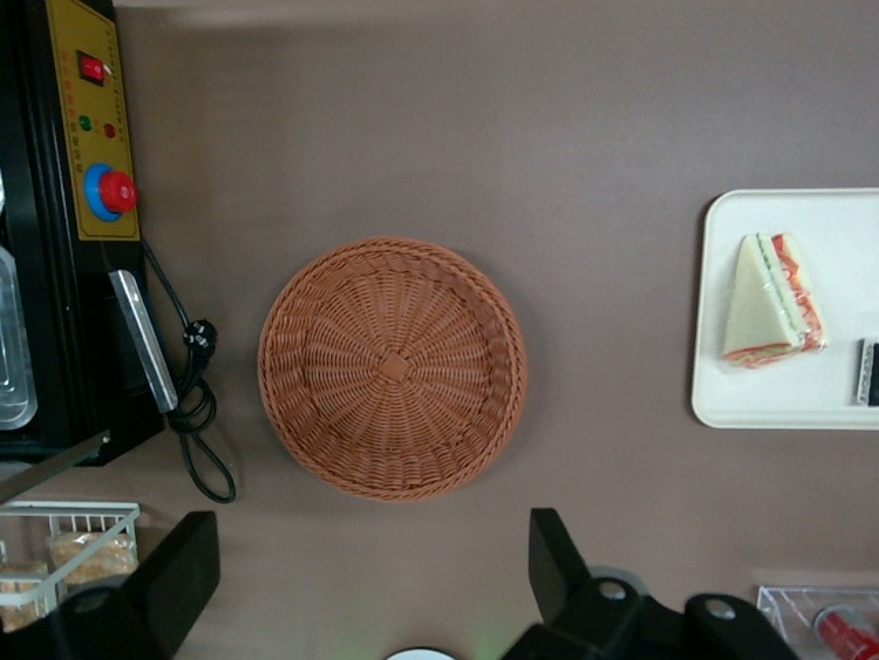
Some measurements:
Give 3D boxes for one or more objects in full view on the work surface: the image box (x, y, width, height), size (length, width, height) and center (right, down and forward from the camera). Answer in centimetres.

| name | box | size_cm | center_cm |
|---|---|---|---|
| brown wicker basket | [258, 238, 268, 264] | [28.4, 28.3, 5.6] | [-5.1, 4.4, 60.4] |

